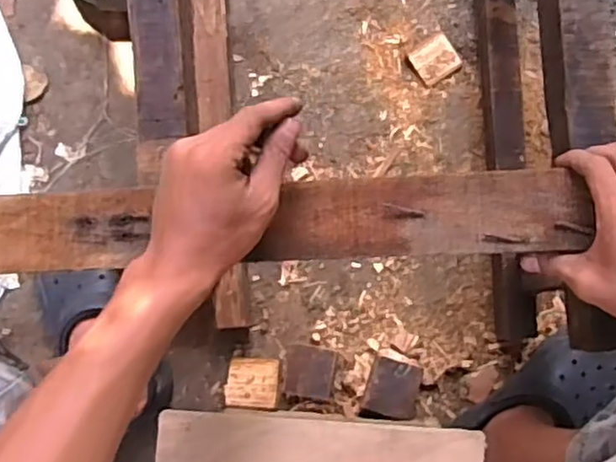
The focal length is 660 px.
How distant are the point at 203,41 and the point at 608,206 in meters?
0.553

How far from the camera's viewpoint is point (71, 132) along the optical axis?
88.6cm

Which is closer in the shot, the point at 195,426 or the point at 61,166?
the point at 195,426

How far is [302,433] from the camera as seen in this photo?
0.565 meters

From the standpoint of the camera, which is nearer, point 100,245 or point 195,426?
point 100,245

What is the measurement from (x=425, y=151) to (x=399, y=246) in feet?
1.304

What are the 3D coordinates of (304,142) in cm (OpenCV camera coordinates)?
(0.0, -11.8, 87.2)

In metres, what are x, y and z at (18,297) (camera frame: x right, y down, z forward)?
(-0.358, 0.082, 0.871)

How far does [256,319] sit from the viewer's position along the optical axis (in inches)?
33.77

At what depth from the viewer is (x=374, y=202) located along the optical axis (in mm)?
489

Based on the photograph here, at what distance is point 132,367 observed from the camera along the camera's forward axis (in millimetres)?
397

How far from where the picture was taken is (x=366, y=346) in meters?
0.828

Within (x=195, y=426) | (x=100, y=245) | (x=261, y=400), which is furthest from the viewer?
(x=261, y=400)

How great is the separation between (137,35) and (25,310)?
1.505 feet

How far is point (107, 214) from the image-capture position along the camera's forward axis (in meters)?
0.509

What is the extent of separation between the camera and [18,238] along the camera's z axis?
517 mm

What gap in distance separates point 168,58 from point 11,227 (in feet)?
0.595

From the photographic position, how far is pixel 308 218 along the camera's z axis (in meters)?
0.496

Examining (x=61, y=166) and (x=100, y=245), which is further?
(x=61, y=166)

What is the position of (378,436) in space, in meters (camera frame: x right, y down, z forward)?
(0.063, 0.174, 0.559)

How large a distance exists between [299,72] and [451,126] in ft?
0.711

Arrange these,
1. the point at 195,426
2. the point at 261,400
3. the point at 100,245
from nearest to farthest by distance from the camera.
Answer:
the point at 100,245 < the point at 195,426 < the point at 261,400

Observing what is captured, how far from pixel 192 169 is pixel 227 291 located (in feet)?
1.361
